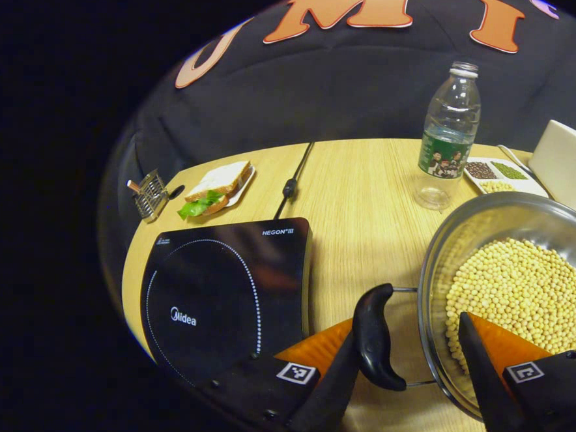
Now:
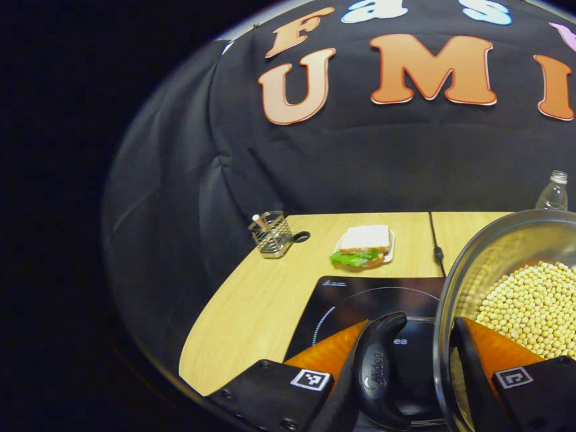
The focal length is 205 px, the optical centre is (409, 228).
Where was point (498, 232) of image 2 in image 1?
moved
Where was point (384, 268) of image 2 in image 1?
[229, 214]
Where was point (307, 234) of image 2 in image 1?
[183, 188]
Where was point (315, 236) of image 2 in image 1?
[186, 189]
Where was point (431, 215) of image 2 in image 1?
[313, 145]
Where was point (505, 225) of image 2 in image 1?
moved
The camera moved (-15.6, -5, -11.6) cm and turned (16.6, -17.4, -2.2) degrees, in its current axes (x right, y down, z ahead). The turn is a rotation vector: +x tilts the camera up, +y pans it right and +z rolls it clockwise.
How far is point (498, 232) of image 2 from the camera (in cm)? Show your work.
Match in image 1: it moved, so can't triangulate
Depth ≈ 17.6 cm
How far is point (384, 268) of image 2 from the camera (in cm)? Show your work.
Match in image 1: (229, 214)
Lens distortion: too large to triangulate
Depth ≈ 41.3 cm
